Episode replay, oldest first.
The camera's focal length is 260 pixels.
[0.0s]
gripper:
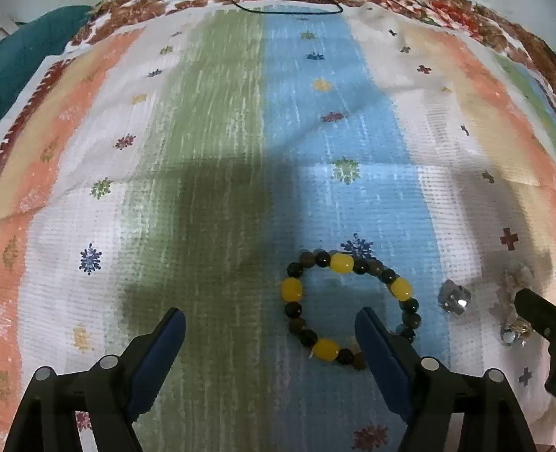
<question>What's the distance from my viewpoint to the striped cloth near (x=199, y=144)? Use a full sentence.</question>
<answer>The range from the camera to the striped cloth near (x=199, y=144) is 0.19 m.</answer>
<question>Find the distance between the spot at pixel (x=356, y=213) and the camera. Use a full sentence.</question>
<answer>From where the picture was taken, the spot at pixel (x=356, y=213) is about 0.16 m away.</answer>
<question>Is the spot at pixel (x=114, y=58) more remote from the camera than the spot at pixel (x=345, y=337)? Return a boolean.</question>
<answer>true</answer>
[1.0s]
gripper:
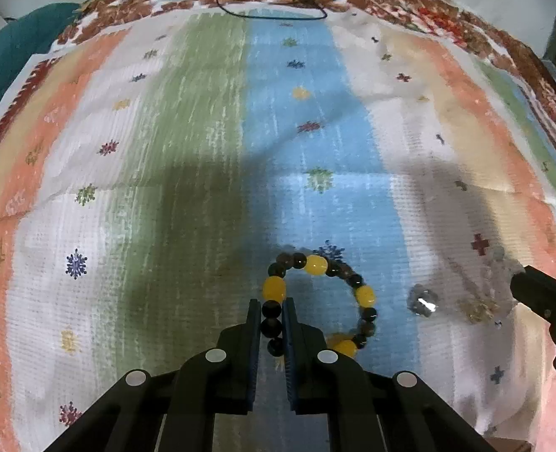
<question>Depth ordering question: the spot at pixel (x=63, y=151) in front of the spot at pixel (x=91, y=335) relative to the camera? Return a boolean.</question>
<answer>false</answer>
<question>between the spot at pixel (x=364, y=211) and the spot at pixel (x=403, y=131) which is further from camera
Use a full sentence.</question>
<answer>From the camera's viewpoint, the farther of the spot at pixel (x=364, y=211) and the spot at pixel (x=403, y=131) is the spot at pixel (x=403, y=131).</answer>
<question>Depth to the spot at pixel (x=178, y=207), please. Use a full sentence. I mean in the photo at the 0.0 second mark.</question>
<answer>The spot at pixel (x=178, y=207) lies at roughly 0.16 m from the camera.</answer>
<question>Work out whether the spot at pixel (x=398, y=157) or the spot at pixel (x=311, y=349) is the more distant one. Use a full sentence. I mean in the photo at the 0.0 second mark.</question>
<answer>As for the spot at pixel (x=398, y=157) and the spot at pixel (x=311, y=349), the farther away is the spot at pixel (x=398, y=157).</answer>
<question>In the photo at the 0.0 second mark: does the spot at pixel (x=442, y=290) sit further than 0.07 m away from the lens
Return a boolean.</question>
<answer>true</answer>
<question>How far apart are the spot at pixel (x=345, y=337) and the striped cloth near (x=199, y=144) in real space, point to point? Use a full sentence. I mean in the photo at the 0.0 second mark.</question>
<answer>As the crow flies, the spot at pixel (x=345, y=337) to the striped cloth near (x=199, y=144) is 0.17 m.</answer>
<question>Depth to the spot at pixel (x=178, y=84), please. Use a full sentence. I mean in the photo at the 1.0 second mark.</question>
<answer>The spot at pixel (x=178, y=84) appears at a camera distance of 0.23 m.</answer>
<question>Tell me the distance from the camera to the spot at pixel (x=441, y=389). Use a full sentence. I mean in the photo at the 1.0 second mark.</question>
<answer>The spot at pixel (x=441, y=389) lies at roughly 0.12 m from the camera.</answer>
